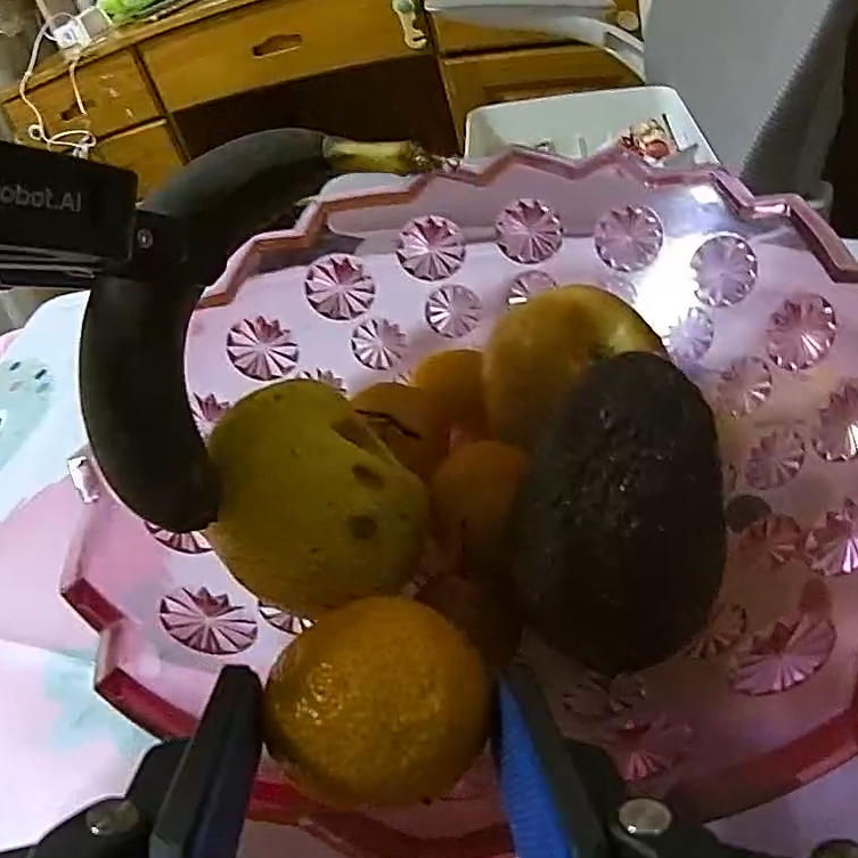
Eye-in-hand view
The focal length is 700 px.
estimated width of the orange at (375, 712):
3.8 centimeters
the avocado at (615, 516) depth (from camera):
13.9 centimeters
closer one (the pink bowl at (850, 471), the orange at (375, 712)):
The orange
